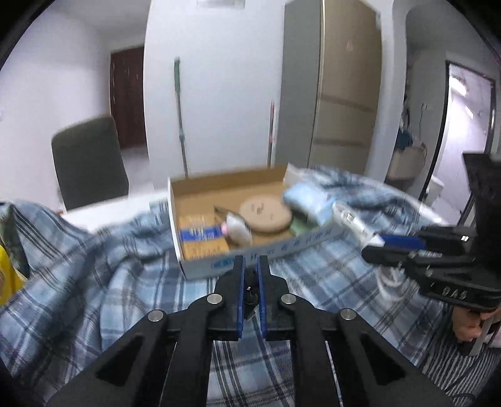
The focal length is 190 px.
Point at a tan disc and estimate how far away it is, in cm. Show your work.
Location: (265, 212)
Endpoints: (239, 214), (291, 214)
Span in the image = 291 - 239 = 52 px
Physical span ≈ 7.9 cm
Depth = focal length × physical span / span in the image = 190 × 7.9 / 52 = 28.9 cm
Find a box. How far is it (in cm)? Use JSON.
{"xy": [192, 195], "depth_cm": 33.9}
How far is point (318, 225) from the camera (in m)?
0.240
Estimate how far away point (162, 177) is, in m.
1.300
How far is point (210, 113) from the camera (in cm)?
116.9
